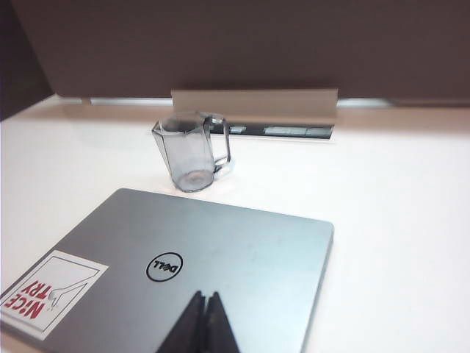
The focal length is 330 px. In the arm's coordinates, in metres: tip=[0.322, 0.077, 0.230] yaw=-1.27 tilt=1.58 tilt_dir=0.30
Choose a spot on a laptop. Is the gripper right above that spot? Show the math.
Laptop: at (111, 290)
Spot straight below the gripper: below the picture
Offset right in the picture ~ -0.152 m
Offset up in the picture ~ 0.172 m
Picture right, in the arm's axes = (cos(yaw), sin(yaw)) = (cos(-1.27), sin(-1.27)) = (0.296, -0.955)
Picture up, in the arm's axes = (-sin(yaw), cos(yaw)) = (0.955, 0.296)
Move = offset right * picture right + offset up * picture up = -0.152 * (0.296, -0.955) + 0.172 * (0.955, 0.296) = (0.119, 0.196) m
Goal = tip + move = (0.322, 0.077) + (0.119, 0.196) = (0.441, 0.273) m
Length of the move = sqrt(0.119**2 + 0.196**2) = 0.229 m
Lined up (within 0.02 m)? 0.229 >= 0.02, so no
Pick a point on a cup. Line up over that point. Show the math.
Cup: at (181, 135)
Spot straight below the gripper: below the picture
Offset right in the picture ~ -0.090 m
Offset up in the picture ~ 0.349 m
Picture right, in the arm's axes = (cos(yaw), sin(yaw)) = (cos(-1.27), sin(-1.27)) = (0.296, -0.955)
Picture up, in the arm's axes = (-sin(yaw), cos(yaw)) = (0.955, 0.296)
Move = offset right * picture right + offset up * picture up = -0.090 * (0.296, -0.955) + 0.349 * (0.955, 0.296) = (0.307, 0.189) m
Goal = tip + move = (0.322, 0.077) + (0.307, 0.189) = (0.629, 0.266) m
Length of the move = sqrt(0.307**2 + 0.189**2) = 0.361 m
Lined up before the move (within 0.02 m)? 0.361 >= 0.02, so no
